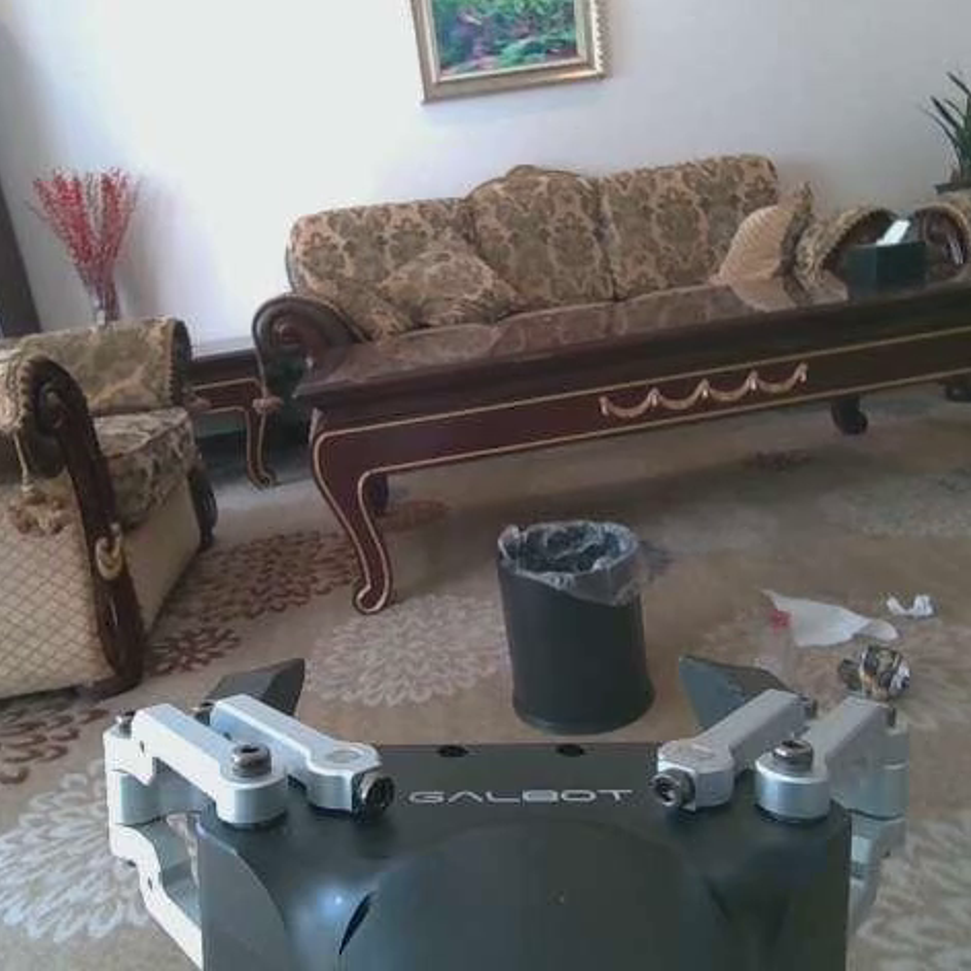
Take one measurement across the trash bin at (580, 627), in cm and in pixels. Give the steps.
Actual size ≈ 20.4 cm
Endpoints: (506, 632), (641, 624)
Apparent size = sqrt((641 - 506)^2 + (632 - 624)^2) = 135 px
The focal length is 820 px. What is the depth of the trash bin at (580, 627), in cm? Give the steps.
Depth = focal length * actual size / apparent size = 820 * 20.4 / 135 = 123.9 cm
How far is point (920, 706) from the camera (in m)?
1.162
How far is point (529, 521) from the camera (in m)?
2.190
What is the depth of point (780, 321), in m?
1.669
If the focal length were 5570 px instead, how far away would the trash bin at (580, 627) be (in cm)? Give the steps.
Depth = focal length * actual size / apparent size = 5570 * 20.4 / 135 = 841.7 cm
